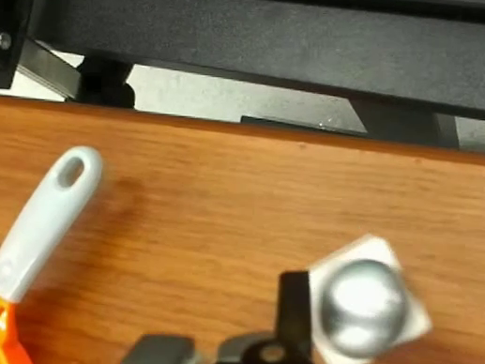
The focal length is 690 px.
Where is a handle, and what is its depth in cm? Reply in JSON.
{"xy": [67, 188], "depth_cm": 25.8}
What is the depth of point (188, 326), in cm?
26.6
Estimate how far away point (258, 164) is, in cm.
26.7
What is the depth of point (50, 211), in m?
0.26
